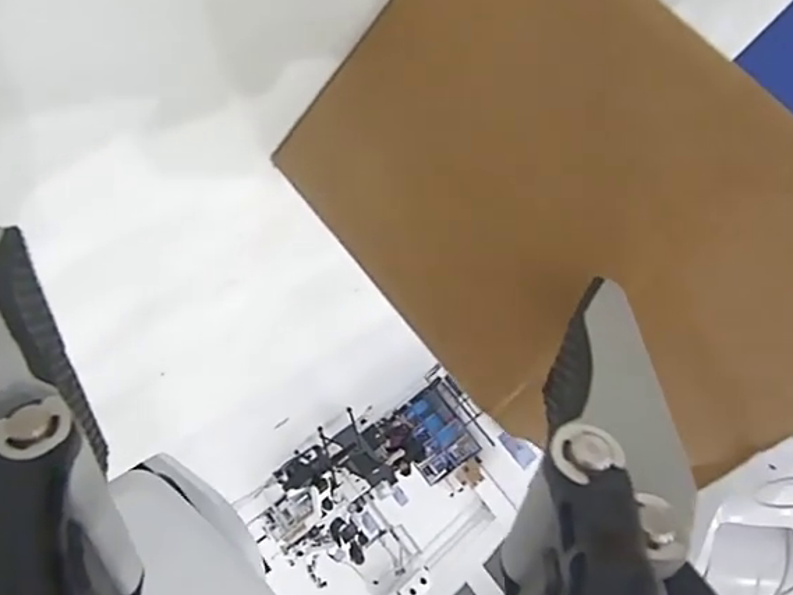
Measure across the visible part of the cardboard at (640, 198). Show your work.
Real span: about 8.4 cm
Endpoints: (472, 396), (745, 75)
Span in the image = sqrt((745 - 472)^2 + (396 - 75)^2) = 421 px
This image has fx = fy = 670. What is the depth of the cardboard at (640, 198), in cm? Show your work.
Depth = focal length * real span / span in the image = 670 * 8.4 / 421 = 13.4 cm
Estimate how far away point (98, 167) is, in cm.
12.7
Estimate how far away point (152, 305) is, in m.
0.194
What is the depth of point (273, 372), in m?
0.358
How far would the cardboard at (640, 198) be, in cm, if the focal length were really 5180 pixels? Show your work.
Depth = focal length * real span / span in the image = 5180 * 8.4 / 421 = 103.4 cm
